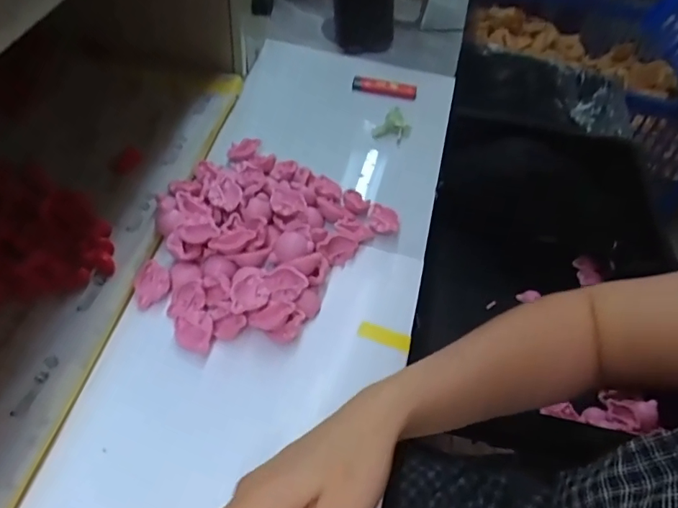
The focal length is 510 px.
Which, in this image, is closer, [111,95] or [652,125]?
[111,95]

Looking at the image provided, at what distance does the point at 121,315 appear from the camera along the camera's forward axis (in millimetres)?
392

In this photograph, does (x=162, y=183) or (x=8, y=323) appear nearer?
(x=8, y=323)

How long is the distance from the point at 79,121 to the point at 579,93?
1.230m

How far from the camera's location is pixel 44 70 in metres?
0.515

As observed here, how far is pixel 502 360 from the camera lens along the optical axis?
34.0cm

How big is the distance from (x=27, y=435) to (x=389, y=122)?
0.442 metres

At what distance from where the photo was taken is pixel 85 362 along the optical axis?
14.02 inches

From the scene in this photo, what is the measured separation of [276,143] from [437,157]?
0.319m

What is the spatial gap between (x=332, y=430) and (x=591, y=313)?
21.1cm

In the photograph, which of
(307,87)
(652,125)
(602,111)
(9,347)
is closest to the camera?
(9,347)

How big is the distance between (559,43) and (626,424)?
5.608 feet

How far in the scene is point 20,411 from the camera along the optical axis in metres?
0.325

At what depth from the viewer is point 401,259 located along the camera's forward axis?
1.525 feet

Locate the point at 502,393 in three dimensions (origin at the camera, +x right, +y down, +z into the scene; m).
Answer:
(0.112, 0.096, 0.349)

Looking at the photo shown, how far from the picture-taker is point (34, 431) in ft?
1.045

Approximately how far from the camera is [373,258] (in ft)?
1.520

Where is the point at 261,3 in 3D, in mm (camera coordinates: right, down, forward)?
(-93, -302, 609)

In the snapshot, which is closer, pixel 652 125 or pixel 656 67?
pixel 652 125

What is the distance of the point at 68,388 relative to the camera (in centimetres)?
34.2

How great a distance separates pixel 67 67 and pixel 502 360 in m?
0.505

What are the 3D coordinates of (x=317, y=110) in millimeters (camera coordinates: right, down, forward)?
(-31, -204, 719)

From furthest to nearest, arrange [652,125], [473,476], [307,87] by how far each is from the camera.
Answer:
[652,125], [307,87], [473,476]
